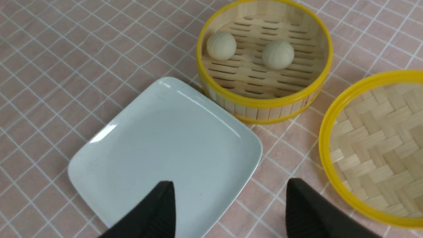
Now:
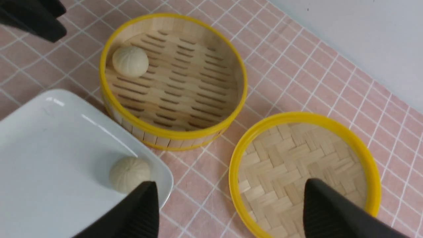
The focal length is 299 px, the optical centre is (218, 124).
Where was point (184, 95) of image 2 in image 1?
[269, 70]
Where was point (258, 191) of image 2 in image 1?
[353, 160]
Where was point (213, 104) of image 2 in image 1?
[299, 76]
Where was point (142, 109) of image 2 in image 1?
[233, 87]
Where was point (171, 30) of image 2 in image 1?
[255, 14]
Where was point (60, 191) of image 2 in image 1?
[172, 157]
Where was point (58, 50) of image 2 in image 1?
[166, 48]
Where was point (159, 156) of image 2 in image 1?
[250, 128]
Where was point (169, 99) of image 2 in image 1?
[256, 75]
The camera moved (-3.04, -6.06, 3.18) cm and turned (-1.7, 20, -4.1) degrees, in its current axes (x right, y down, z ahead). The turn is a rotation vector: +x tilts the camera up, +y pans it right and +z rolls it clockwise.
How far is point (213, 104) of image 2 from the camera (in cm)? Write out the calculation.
Same point in image 1: (299, 76)
Lens distortion: small
Corrected for the turn = (299, 76) rotated by (1.7, -20, 4.1) degrees = (196, 71)
Parallax in y = 71 - 104 = -33 px
Pixels from centre = 71 - 124 = -53 px
Depth = (focal length · move down - pixels from centre · move ahead) / parallax = (299 · (-6.06) - (-53) · 3.18) / (-33) = (-1811.94 - (-168.54)) / (-33) = -1643.4 / (-33) = 49.8 cm
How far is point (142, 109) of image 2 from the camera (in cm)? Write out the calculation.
Same point in image 1: (233, 87)
Lens distortion: small
Corrected for the turn = (233, 87) rotated by (1.7, -20, 4.1) degrees = (129, 73)
Parallax in y = 73 - 109 = -36 px
Pixels from centre = 73 - 124 = -51 px
Depth = (focal length · move down - pixels from centre · move ahead) / parallax = (299 · (-6.06) - (-51) · 3.18) / (-36) = (-1811.94 - (-162.18)) / (-36) = -1649.76 / (-36) = 45.8 cm
